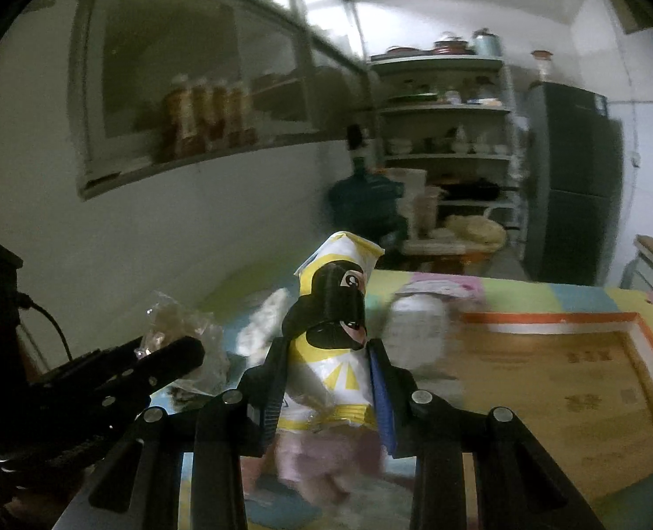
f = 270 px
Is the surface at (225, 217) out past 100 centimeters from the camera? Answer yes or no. no
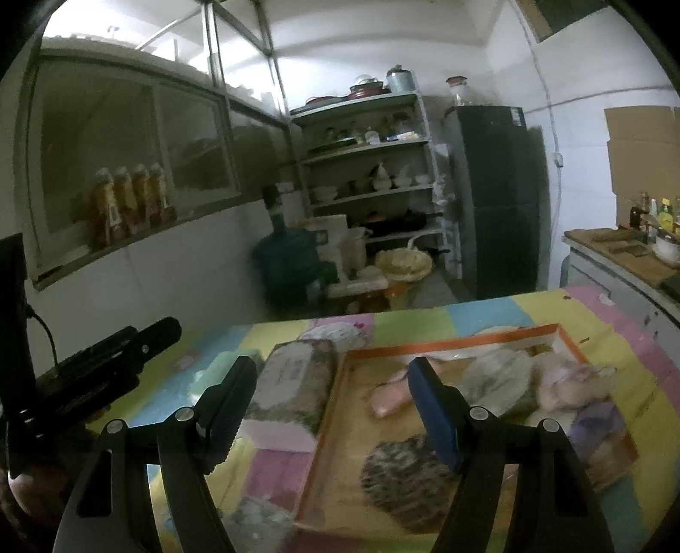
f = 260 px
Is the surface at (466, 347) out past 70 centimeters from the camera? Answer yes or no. no
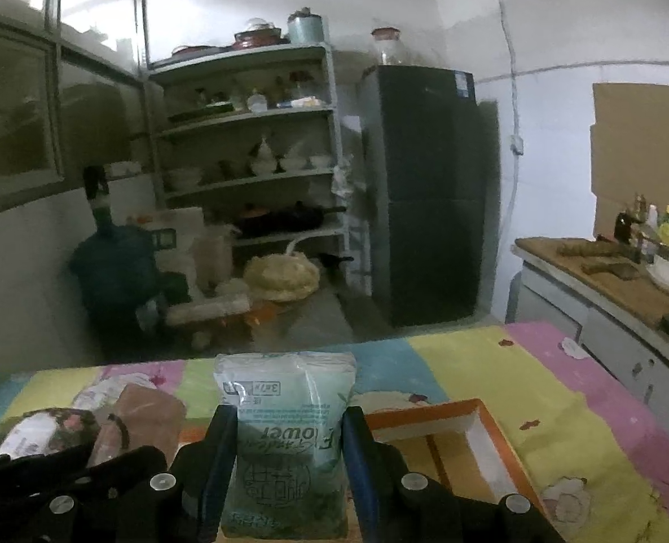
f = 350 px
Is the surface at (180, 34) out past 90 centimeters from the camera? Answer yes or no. yes
